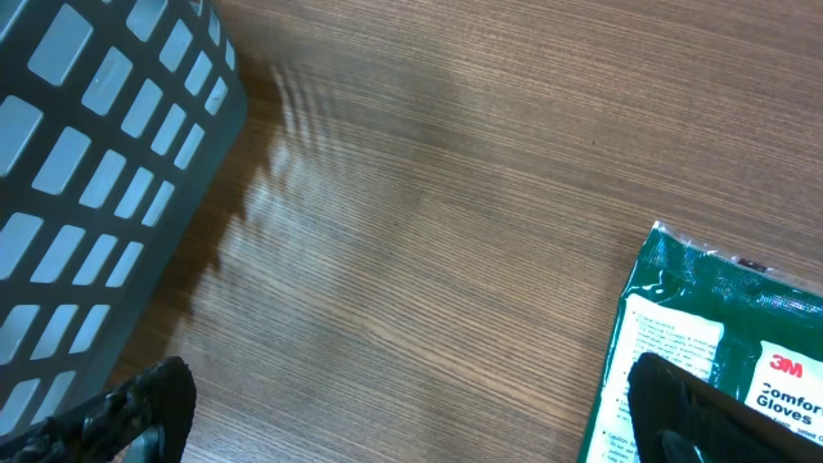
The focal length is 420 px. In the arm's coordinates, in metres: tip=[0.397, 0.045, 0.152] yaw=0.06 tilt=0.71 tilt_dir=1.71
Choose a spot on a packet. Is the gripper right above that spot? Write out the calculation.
Packet: at (715, 313)
Going straight down, the gripper lands at: (429, 355)
Error right in the picture: about 0.164 m
Error up in the picture: about 0.024 m
Picture right, in the arm's axes = (cos(yaw), sin(yaw)) = (cos(0.06), sin(0.06)) = (0.998, 0.060)
Picture up, in the arm's axes = (-sin(yaw), cos(yaw)) = (-0.060, 0.998)
Move = error right * picture right + error up * picture up = 0.164 * (0.998, 0.060) + 0.024 * (-0.060, 0.998) = (0.162, 0.034) m
Goal = tip + move = (0.397, 0.045) + (0.162, 0.034) = (0.559, 0.079) m
Distance to move = sqrt(0.162^2 + 0.034^2) = 0.166 m
Lined up (within 0.02 m)? 0.166 >= 0.02, so no
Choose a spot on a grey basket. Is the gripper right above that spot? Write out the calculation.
Grey basket: at (124, 95)
Going straight down, the gripper lands at: (429, 355)
Error right in the picture: about -0.131 m
Error up in the picture: about 0.111 m
Picture right, in the arm's axes = (cos(yaw), sin(yaw)) = (cos(0.06), sin(0.06)) = (0.998, 0.060)
Picture up, in the arm's axes = (-sin(yaw), cos(yaw)) = (-0.060, 0.998)
Move = error right * picture right + error up * picture up = -0.131 * (0.998, 0.060) + 0.111 * (-0.060, 0.998) = (-0.137, 0.103) m
Goal = tip + move = (0.397, 0.045) + (-0.137, 0.103) = (0.260, 0.148) m
Distance to move = sqrt((-0.137)^2 + 0.103^2) = 0.171 m
Lined up (within 0.02 m)? 0.171 >= 0.02, so no
